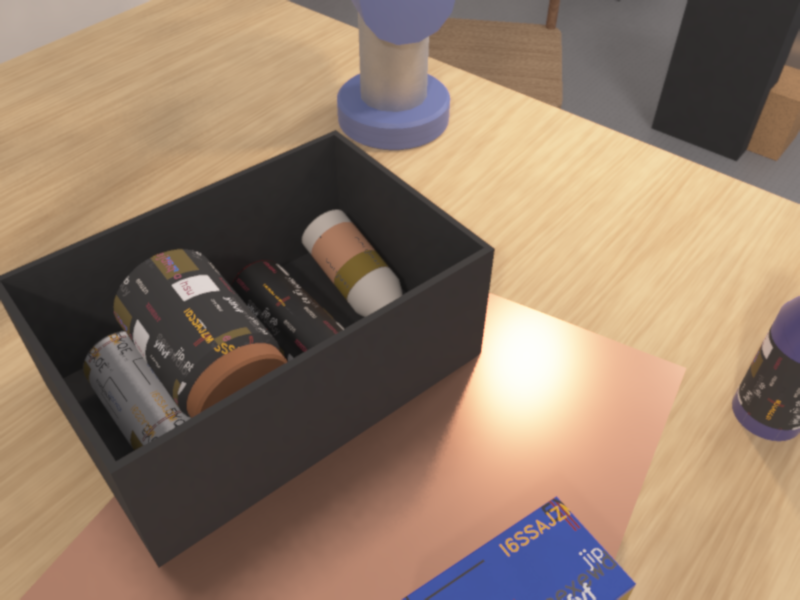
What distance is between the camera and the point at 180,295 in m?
0.516

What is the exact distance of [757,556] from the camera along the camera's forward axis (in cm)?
51.8

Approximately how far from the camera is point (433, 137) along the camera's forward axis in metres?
0.855

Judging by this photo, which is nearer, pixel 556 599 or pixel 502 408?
pixel 556 599

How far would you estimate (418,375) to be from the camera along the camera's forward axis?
0.592 m

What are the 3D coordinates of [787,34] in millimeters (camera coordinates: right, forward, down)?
(1069, 2086, -733)

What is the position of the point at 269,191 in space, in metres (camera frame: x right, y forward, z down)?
(-0.112, 0.648, -0.093)

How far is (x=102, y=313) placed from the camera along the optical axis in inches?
23.86

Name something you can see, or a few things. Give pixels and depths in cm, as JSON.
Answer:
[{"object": "jar", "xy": [193, 330], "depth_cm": 49.9}]

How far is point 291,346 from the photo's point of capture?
1.914 ft

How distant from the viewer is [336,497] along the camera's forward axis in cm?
54.8

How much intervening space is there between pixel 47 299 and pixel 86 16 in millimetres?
641

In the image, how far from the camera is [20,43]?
0.989 m

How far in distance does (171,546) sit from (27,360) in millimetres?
236

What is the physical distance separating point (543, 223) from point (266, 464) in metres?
0.388

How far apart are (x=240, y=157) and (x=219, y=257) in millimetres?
223

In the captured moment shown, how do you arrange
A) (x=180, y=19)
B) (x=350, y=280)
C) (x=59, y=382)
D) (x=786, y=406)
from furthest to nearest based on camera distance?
(x=180, y=19) > (x=350, y=280) > (x=786, y=406) > (x=59, y=382)
